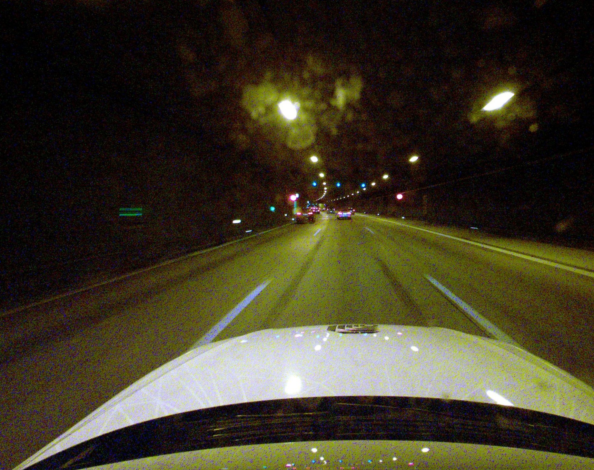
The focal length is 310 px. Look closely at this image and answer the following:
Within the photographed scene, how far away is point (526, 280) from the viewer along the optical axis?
5757mm

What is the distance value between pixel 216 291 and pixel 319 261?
346 centimetres

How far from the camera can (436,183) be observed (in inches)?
1119

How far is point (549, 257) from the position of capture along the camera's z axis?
818cm

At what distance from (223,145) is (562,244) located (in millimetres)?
16567

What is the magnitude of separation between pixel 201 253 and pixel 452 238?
36.5ft

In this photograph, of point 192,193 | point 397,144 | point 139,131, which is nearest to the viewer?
point 139,131

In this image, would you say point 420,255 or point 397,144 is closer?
point 420,255

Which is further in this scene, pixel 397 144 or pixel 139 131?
pixel 397 144

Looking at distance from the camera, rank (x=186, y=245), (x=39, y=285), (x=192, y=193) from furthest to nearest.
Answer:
1. (x=192, y=193)
2. (x=186, y=245)
3. (x=39, y=285)

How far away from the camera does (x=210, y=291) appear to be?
625cm

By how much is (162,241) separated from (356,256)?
7.59m

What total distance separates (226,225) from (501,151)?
1681 centimetres

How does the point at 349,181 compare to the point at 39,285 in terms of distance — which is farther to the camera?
the point at 349,181

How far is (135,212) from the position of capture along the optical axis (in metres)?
11.1

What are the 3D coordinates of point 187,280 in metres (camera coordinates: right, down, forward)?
(-2.29, 0.93, 7.39)

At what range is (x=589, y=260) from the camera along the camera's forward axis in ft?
24.3

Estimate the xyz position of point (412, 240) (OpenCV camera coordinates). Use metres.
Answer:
(5.38, 0.25, 13.93)

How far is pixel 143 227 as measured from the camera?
465 inches

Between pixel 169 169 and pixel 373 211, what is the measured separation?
62.2 metres

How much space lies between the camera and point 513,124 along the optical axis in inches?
434

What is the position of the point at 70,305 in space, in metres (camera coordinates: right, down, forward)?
(-3.54, 1.07, 5.82)

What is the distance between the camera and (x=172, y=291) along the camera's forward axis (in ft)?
21.0
